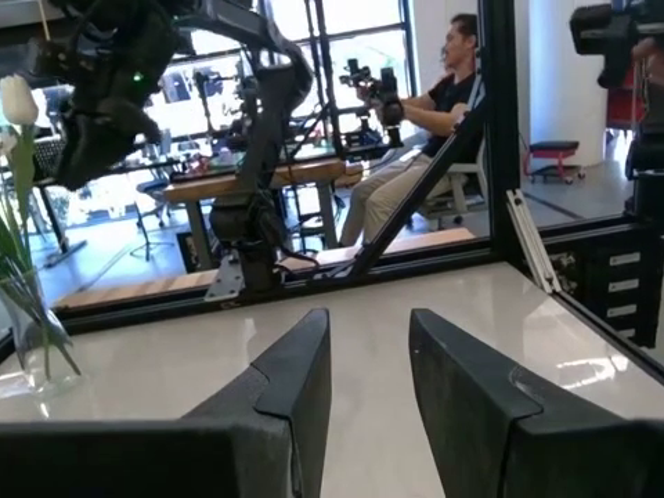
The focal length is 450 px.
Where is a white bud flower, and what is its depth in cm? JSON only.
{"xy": [17, 103], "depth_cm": 46.2}
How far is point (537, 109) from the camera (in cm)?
387.8
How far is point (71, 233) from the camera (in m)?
4.28
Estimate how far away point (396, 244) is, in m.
0.77
